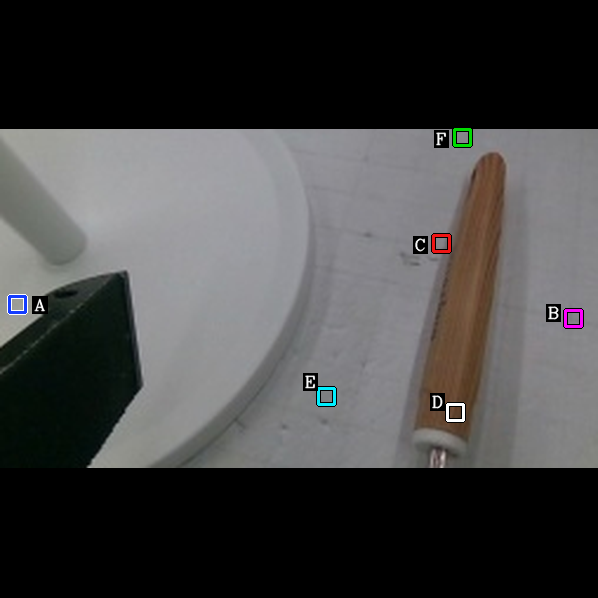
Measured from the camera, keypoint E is 187 mm away.
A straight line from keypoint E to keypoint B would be 97 mm long.
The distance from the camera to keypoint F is 231 mm.
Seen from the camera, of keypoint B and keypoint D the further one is keypoint B.
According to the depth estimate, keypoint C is 208 mm from the camera.
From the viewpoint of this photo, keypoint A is 211 mm away.
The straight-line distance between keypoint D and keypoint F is 136 mm.
